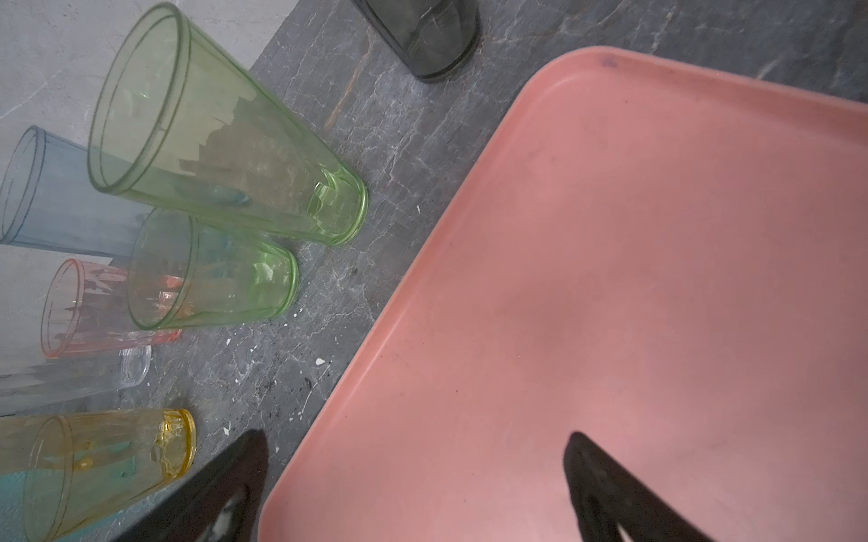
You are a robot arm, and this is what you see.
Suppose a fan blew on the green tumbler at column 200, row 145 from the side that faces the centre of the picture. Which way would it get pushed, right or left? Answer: left
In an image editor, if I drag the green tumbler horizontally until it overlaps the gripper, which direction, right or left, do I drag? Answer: right
